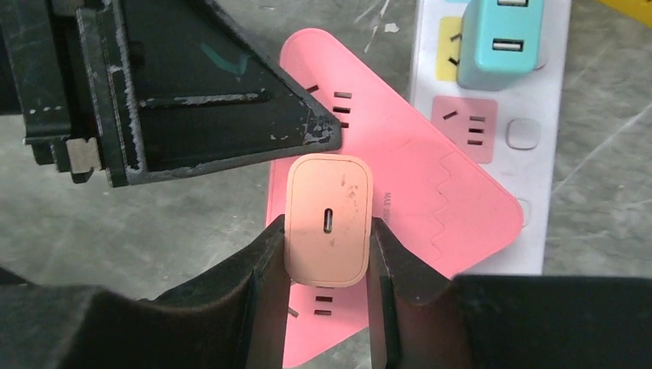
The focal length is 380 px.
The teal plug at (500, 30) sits fifteen centimetres from the camera.
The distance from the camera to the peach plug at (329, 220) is thirteen centimetres.
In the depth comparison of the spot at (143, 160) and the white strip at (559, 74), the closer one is the spot at (143, 160).
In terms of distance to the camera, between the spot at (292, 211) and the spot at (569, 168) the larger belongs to the spot at (569, 168).
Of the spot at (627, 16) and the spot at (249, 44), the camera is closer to the spot at (249, 44).
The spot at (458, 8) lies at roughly nineteen centimetres from the camera.
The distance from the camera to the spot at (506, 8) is fifteen centimetres.
